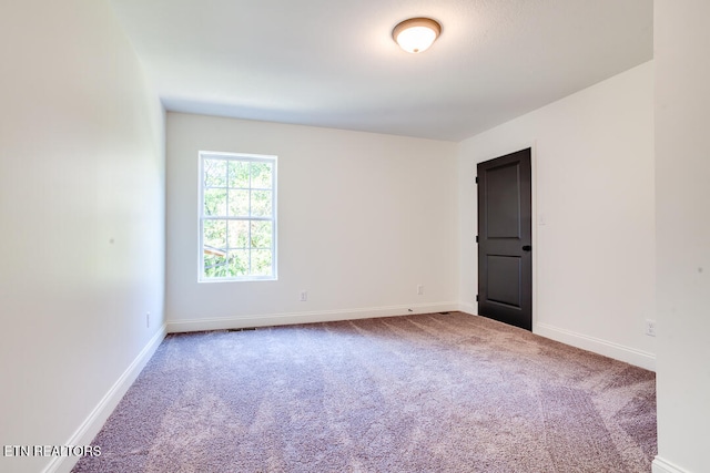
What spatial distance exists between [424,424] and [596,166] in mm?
2713

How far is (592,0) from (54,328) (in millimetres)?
3185

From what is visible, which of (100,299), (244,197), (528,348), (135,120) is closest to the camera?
(100,299)

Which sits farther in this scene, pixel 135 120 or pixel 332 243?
pixel 332 243

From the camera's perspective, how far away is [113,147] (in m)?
2.06

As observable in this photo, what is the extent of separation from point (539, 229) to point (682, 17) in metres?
2.47

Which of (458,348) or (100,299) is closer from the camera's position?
(100,299)

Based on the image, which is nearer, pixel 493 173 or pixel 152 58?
pixel 152 58

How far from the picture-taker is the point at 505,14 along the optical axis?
6.89 ft

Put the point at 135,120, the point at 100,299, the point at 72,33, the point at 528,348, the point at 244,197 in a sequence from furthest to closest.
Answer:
the point at 244,197 → the point at 528,348 → the point at 135,120 → the point at 100,299 → the point at 72,33

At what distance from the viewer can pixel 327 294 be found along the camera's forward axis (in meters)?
4.23

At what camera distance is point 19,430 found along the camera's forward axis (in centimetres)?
113

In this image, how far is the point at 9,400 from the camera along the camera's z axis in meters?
1.09

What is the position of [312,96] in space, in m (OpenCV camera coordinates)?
(-0.42, -1.36, 3.30)

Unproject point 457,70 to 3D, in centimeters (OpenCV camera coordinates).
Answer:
(84, -136, 277)

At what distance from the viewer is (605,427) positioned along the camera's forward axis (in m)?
1.82

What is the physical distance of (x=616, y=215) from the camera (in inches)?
113

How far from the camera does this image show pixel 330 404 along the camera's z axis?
207 cm

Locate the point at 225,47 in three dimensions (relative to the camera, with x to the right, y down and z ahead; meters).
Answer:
(-0.94, -1.37, 2.45)

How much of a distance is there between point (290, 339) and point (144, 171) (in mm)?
2027

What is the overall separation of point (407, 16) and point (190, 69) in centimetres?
181

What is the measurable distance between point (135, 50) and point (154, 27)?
0.39 m

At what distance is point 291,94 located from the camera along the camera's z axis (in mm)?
3248
